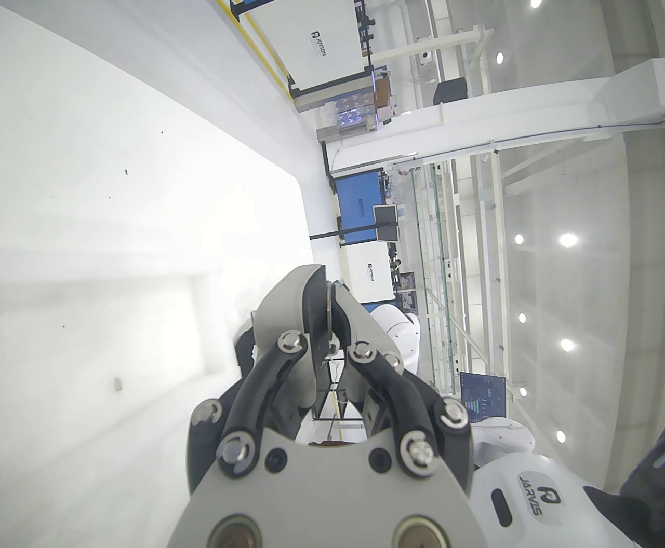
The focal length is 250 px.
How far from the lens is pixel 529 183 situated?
148.64 inches

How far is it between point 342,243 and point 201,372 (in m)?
4.195

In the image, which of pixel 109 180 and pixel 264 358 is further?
pixel 109 180

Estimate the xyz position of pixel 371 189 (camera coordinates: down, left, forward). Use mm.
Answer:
(-1523, -783, 4090)

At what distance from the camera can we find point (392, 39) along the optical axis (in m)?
3.811

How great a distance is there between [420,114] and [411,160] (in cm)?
62.0

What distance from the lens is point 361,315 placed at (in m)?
0.110

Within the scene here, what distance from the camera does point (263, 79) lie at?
235.7 centimetres

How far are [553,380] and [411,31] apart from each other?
19.953ft

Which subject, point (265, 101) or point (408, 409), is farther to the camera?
point (265, 101)

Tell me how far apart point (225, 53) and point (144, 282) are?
2.384 meters

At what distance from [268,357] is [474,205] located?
222.15 inches

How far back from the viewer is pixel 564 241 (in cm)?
334.1

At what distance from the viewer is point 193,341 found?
0.301m

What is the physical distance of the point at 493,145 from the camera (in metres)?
3.230

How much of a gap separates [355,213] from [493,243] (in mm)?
2610

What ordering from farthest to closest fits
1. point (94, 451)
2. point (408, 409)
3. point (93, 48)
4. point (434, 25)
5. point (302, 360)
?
point (434, 25) → point (93, 48) → point (94, 451) → point (302, 360) → point (408, 409)

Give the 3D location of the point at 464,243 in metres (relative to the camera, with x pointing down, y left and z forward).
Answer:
(-0.763, -2.802, 4.903)

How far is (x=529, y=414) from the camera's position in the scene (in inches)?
168.54

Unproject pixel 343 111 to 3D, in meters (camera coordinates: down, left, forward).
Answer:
(-2.444, -0.276, 3.495)

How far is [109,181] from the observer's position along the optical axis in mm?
232

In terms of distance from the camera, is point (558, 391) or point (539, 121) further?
point (558, 391)

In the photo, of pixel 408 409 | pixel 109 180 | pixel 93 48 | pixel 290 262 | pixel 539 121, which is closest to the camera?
pixel 408 409
